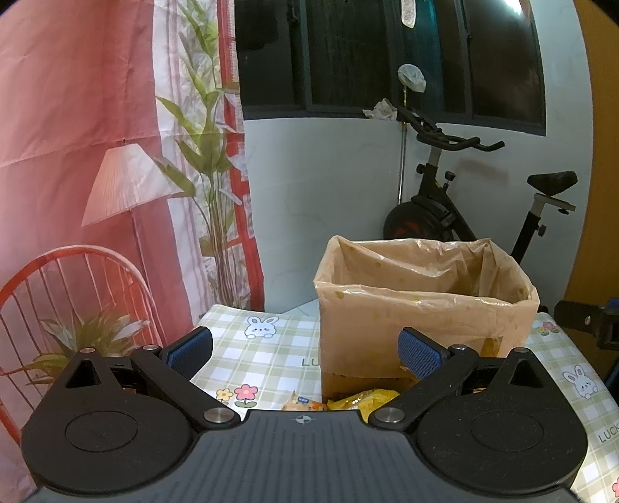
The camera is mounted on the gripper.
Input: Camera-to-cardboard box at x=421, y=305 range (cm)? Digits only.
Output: 29.6
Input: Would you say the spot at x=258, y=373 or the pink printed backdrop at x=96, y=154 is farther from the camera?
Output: spot at x=258, y=373
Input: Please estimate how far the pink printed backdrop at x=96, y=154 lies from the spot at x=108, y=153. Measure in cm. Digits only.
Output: 2.7
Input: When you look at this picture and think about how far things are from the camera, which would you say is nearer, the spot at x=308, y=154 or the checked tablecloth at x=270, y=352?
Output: checked tablecloth at x=270, y=352
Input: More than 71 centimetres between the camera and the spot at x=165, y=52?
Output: no
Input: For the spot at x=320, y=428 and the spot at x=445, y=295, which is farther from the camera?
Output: spot at x=445, y=295
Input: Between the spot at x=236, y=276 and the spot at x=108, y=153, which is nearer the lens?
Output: spot at x=108, y=153
